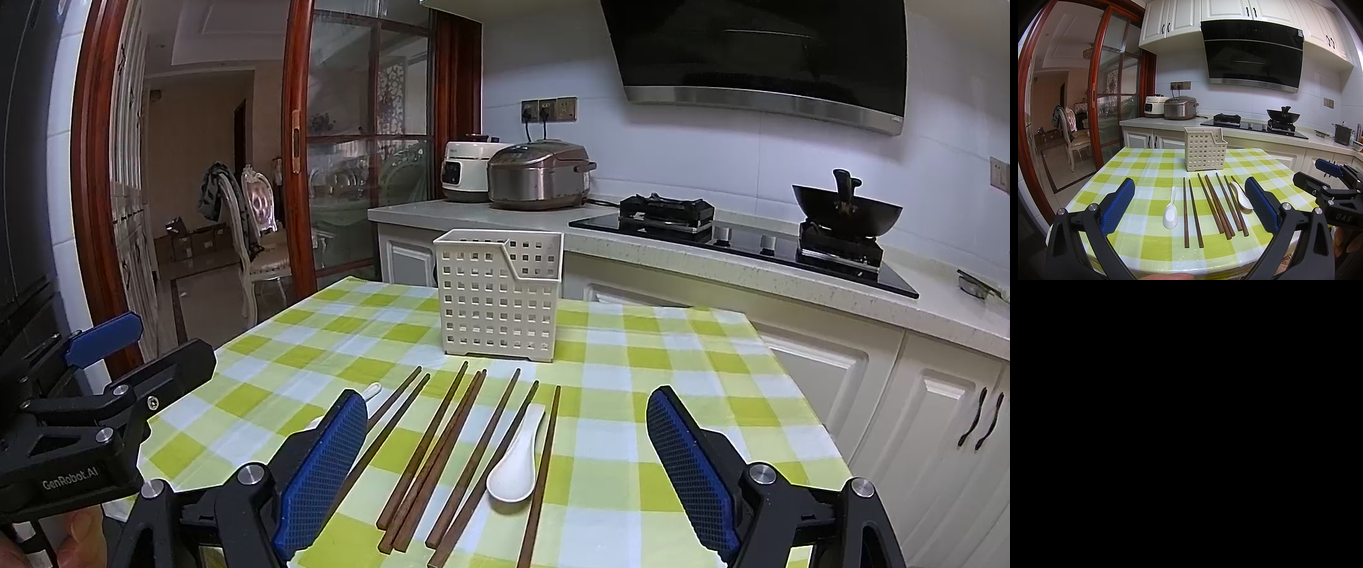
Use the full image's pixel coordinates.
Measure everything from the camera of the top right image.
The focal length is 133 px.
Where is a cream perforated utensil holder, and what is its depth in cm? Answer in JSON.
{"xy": [1204, 149], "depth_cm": 45.8}
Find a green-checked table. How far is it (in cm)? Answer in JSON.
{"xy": [1138, 172], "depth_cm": 44.9}
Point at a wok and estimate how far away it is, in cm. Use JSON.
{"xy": [1282, 115], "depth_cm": 78.1}
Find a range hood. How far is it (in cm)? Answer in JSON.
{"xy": [1253, 54], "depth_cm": 86.4}
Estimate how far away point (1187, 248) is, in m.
0.19
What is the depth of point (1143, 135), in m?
1.08
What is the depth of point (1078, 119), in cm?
296.4
